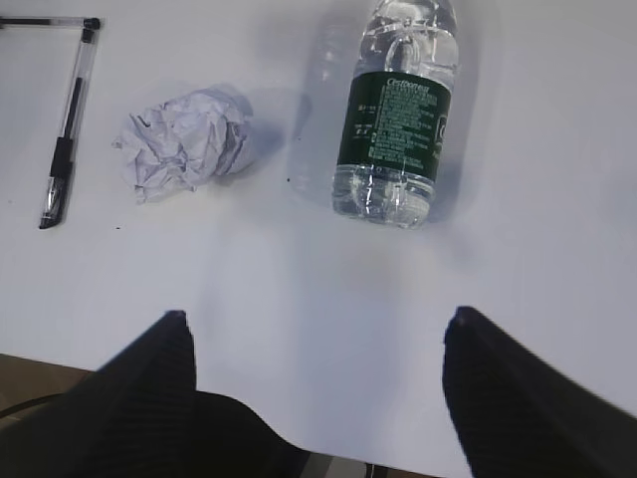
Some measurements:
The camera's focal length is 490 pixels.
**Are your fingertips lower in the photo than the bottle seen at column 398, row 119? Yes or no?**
yes

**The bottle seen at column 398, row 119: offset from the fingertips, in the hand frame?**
49 mm right; 12 mm up; 165 mm forward

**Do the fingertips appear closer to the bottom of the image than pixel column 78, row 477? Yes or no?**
no

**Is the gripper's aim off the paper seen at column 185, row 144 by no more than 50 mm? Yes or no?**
no

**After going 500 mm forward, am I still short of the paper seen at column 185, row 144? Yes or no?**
no

